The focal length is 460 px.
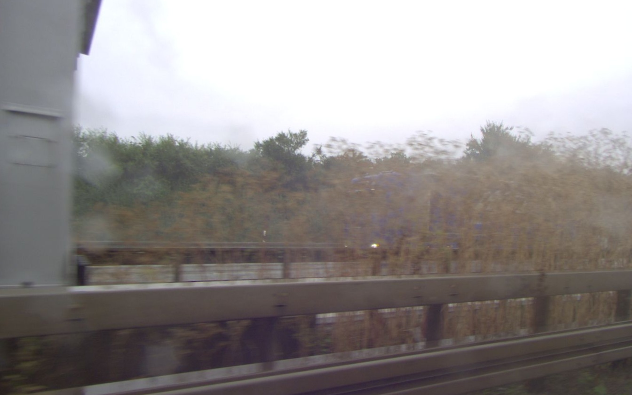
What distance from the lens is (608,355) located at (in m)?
3.78

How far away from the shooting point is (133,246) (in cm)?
471

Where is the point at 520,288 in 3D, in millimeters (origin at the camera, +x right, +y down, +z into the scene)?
(1598, 683, 3577)

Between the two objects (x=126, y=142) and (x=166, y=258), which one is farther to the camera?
(x=126, y=142)

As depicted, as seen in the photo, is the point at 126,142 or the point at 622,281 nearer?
the point at 622,281

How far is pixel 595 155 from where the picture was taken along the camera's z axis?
18.0 ft

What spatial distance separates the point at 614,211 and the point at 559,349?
1753 millimetres

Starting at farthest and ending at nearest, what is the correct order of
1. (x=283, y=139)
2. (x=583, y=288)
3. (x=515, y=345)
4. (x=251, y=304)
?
(x=283, y=139)
(x=583, y=288)
(x=515, y=345)
(x=251, y=304)

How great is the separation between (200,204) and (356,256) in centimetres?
174

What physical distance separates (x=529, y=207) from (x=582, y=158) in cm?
135

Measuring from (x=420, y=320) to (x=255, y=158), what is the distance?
2324mm

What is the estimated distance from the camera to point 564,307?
517cm

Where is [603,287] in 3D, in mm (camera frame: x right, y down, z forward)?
(2816, 846, 4477)

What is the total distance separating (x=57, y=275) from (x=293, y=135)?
29.5m

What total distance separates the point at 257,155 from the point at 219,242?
3.27ft

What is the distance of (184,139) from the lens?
2917 centimetres

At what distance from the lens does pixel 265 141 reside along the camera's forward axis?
31354 mm

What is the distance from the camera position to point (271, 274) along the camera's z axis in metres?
5.02

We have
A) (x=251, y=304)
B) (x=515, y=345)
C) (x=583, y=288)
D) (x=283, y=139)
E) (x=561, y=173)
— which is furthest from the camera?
(x=283, y=139)

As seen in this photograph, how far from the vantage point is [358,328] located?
508 centimetres

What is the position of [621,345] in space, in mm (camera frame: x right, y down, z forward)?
(2677, 1249, 3955)

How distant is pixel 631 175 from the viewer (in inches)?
226

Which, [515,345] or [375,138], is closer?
[515,345]
